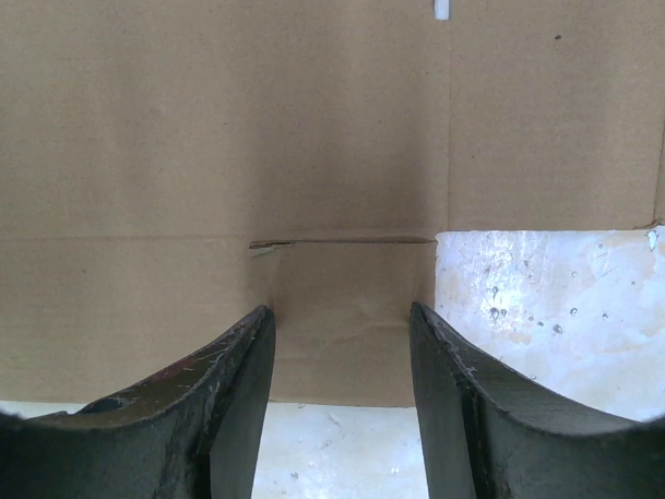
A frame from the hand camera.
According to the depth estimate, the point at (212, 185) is 14.6 centimetres from the camera.
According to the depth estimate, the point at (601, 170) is 13.5 centimetres from the camera.
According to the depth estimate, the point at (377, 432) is 16.3 centimetres from the camera.
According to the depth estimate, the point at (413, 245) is 14.5 centimetres from the camera.
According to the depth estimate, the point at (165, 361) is 16.3 centimetres from the camera.
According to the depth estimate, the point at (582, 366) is 15.1 centimetres from the camera.
